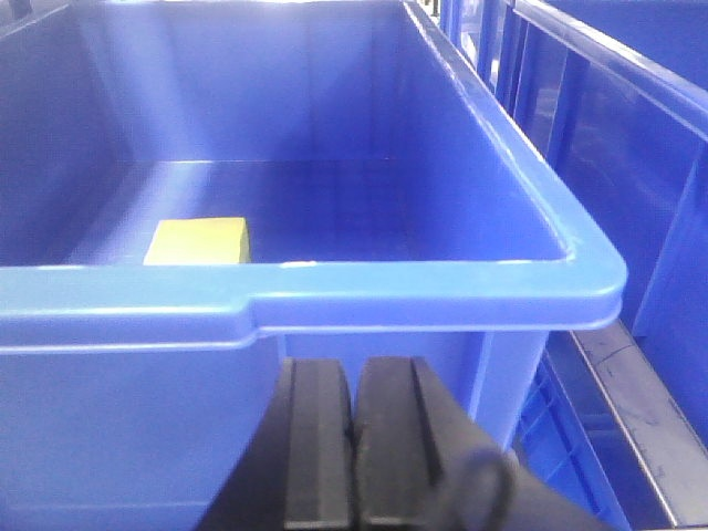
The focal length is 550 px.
### Would you say the blue bin at (332,292) is behind the yellow foam block at (197,240), depth-wise, from the camera's view?
No

### Need to know if point (531,481) is further from the camera than point (49,347).
No

### What distance is there between the yellow foam block at (197,240) and the blue bin at (332,292)?
23.1 centimeters or so.

### Point (461,118) is less than 20 centimeters from camera, true?
No

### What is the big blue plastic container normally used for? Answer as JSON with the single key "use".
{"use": "storing and carrying things"}

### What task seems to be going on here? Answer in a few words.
Picking a block from a bin

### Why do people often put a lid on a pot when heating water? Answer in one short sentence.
The lid keeps heat in, so the water boils sooner.

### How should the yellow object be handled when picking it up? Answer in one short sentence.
Grip it gently on two opposite sides and lift it clear of the walls around it.

